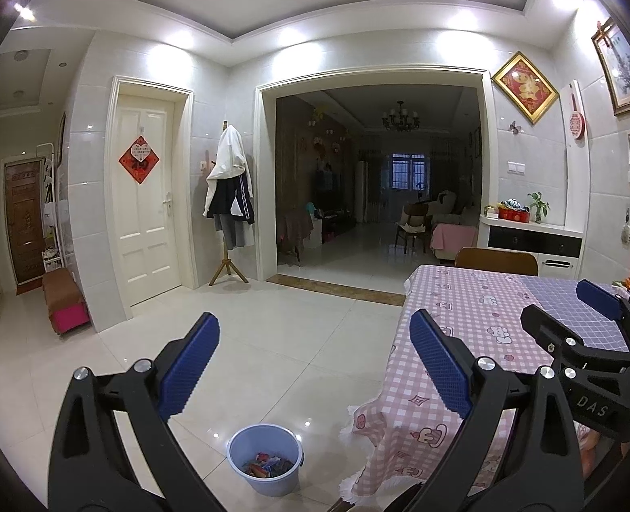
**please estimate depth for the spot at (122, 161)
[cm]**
166.1 centimetres

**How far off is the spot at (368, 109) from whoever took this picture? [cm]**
408.0 centimetres

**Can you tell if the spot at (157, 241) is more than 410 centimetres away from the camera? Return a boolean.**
False

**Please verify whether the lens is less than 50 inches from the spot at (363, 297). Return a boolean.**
False

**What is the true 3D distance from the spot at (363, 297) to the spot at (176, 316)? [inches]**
69.2 inches

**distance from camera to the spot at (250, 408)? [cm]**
106.9 centimetres

